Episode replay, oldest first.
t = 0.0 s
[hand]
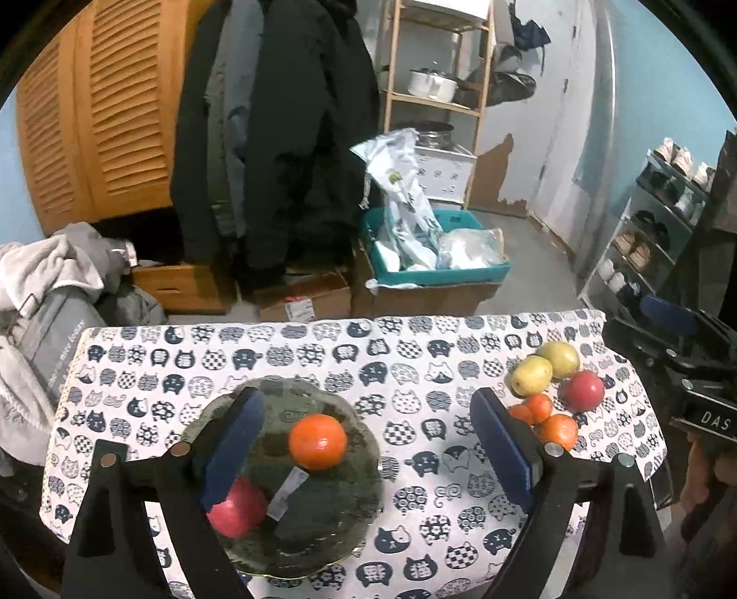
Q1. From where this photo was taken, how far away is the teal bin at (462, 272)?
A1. 63.5 cm

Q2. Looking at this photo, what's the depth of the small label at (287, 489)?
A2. 27.5 cm

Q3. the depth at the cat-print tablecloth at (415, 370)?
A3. 40.5 cm

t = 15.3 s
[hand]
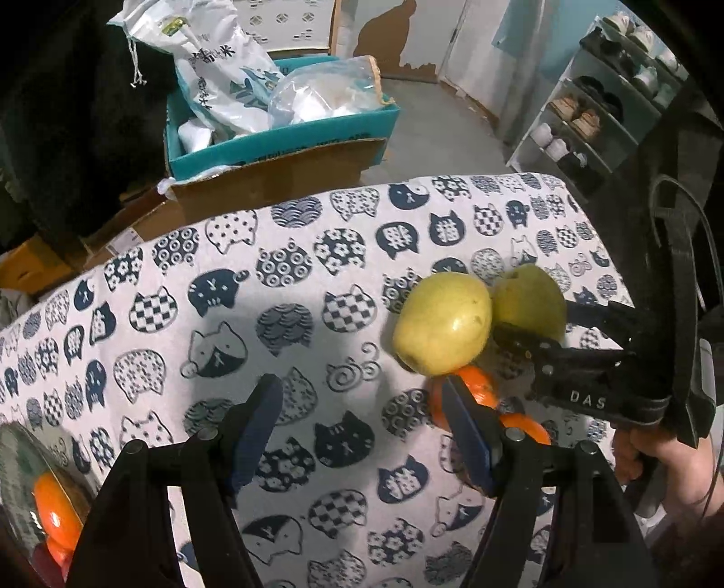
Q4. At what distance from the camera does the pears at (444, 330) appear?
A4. 15.6 cm

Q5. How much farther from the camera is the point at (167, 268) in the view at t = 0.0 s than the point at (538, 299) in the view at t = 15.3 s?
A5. 56.8 cm

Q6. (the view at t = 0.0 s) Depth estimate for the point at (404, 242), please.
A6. 66.6 cm

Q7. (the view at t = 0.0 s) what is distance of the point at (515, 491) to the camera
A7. 6.3 cm

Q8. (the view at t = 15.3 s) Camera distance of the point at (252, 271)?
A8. 19.2 cm

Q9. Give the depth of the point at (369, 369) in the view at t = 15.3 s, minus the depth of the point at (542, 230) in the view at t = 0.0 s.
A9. -150.9 cm

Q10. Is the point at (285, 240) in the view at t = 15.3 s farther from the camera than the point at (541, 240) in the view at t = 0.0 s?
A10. no

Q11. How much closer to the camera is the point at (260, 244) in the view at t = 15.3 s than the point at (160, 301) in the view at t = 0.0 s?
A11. 60.6 cm

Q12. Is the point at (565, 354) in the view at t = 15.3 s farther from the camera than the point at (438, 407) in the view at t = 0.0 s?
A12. no

